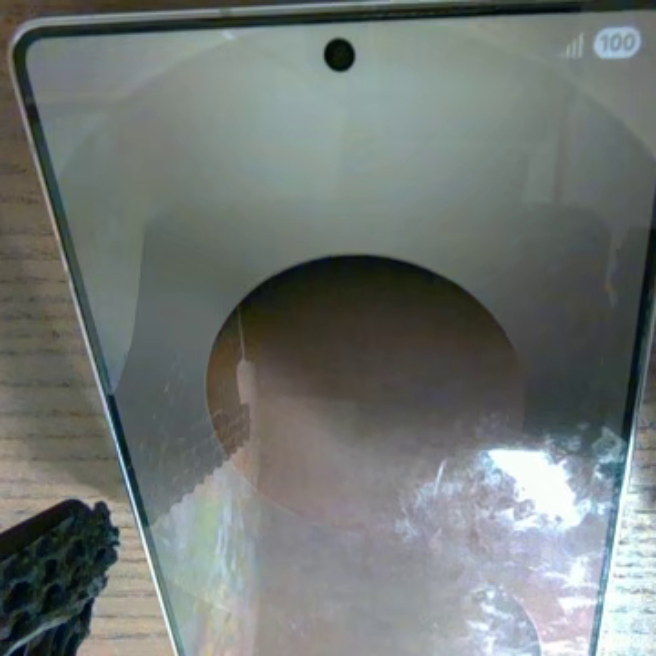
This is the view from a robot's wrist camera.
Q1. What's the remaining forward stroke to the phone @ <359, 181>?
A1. 0.6 centimetres.

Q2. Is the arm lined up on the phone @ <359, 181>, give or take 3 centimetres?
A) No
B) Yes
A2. A

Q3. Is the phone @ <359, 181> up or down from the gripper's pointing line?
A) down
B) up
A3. B

